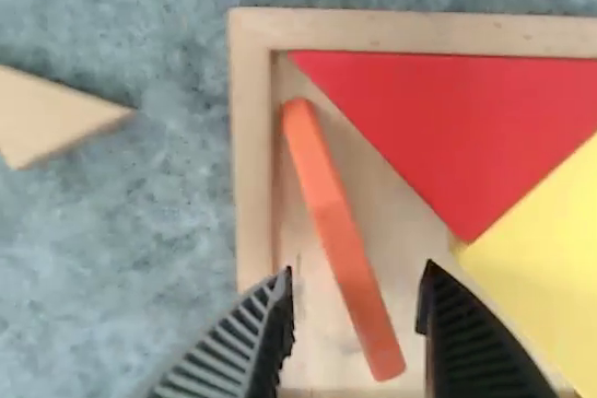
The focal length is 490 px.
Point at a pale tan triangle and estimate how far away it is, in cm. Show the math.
Pixel: (46, 124)
Edge pixels: (41, 159), (65, 86)
Apparent span = √((65 − 41)² + (159 − 86)²) = 77 px
Actual span ≈ 2.0 cm
Distance from the camera = focal length × actual span / apparent span = 490 × 2.0 / 77 = 12.7 cm
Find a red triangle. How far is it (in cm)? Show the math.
Pixel: (478, 124)
Edge pixels: (470, 241), (476, 56)
Apparent span = √((476 − 470)² + (241 − 56)²) = 185 px
Actual span ≈ 4.9 cm
Distance from the camera = focal length × actual span / apparent span = 490 × 4.9 / 185 = 13.0 cm
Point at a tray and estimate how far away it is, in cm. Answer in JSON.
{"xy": [250, 178], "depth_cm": 13.1}
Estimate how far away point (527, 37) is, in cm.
12.7
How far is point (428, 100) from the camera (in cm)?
12.8
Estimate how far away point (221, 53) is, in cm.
13.3
